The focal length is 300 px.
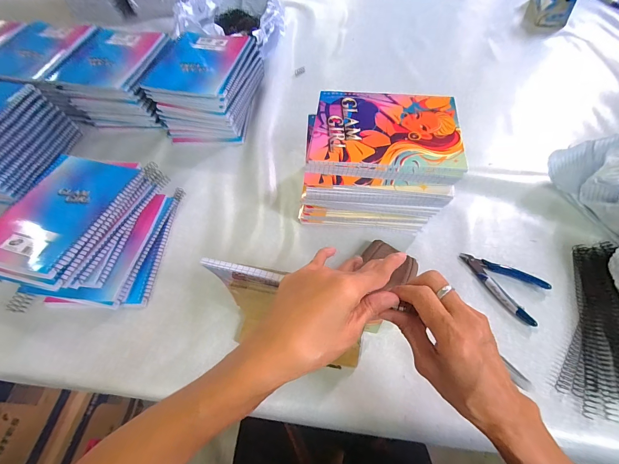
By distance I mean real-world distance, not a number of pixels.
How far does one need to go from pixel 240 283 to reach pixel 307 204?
0.183m

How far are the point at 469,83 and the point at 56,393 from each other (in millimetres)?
1187

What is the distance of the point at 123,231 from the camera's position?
18.74 inches

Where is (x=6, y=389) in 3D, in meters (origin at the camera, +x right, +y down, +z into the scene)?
(-0.569, 0.297, 0.570)

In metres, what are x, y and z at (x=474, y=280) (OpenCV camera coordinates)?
(0.243, 0.071, 0.446)

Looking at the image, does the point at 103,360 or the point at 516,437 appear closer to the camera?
the point at 516,437

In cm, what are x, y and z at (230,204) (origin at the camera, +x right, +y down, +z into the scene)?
(-14.2, -4.8, 54.3)

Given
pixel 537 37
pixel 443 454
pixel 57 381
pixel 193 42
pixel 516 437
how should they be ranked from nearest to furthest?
1. pixel 516 437
2. pixel 57 381
3. pixel 193 42
4. pixel 537 37
5. pixel 443 454

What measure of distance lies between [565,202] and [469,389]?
46.2cm

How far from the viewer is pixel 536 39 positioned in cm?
82.6

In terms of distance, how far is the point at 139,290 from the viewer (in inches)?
17.89

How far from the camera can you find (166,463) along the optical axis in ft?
0.734

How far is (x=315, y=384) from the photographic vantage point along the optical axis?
0.377 meters

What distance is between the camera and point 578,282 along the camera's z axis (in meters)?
0.439

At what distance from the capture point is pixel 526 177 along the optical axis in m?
0.546

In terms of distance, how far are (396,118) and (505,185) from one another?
0.263 m

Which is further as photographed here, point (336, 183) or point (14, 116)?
point (14, 116)

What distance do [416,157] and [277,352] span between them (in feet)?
0.962

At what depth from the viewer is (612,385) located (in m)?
0.363

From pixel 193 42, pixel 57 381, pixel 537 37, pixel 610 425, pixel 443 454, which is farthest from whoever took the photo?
pixel 443 454

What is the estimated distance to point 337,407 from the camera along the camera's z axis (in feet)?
1.206

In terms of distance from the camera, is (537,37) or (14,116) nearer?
(14,116)

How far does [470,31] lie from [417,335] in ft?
3.075
